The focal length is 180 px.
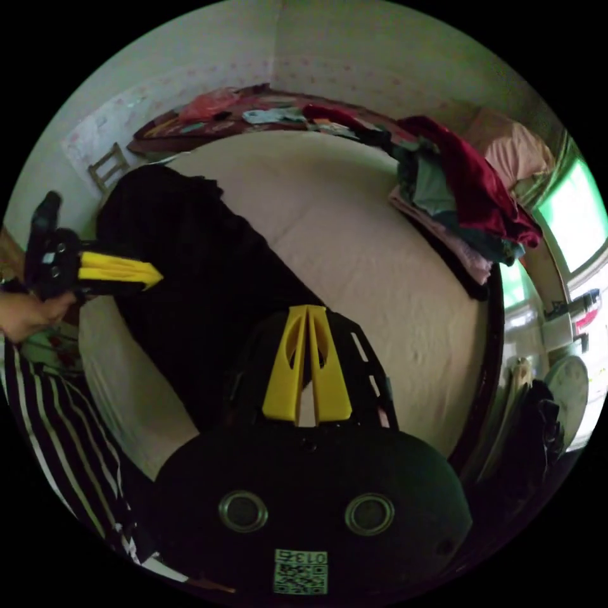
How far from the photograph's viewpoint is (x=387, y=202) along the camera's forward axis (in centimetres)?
36.7

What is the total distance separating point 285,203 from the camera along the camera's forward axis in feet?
1.072

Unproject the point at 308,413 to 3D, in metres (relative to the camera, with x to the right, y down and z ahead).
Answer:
(0.003, 0.141, 0.217)

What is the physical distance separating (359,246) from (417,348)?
21.1cm

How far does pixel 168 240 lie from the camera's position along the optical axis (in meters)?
0.249

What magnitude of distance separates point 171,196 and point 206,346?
0.350 m

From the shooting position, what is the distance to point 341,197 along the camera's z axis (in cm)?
35.0

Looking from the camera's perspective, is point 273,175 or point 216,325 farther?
point 273,175

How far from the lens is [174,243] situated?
0.817ft

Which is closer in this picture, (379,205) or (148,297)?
(148,297)

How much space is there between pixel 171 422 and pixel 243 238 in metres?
0.314

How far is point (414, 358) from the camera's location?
0.257m

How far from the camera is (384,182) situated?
396mm

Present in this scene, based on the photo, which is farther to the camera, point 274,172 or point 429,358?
point 274,172

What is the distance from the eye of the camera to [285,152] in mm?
397

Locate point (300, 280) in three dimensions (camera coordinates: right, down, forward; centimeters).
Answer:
(-0.9, -4.4, 26.5)

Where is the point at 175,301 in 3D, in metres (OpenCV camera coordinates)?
(-0.200, -0.013, 0.228)

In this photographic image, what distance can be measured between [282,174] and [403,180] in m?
0.289

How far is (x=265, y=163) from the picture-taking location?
0.371 m

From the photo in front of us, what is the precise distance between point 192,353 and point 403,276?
37.4 cm

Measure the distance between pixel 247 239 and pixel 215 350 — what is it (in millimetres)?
183
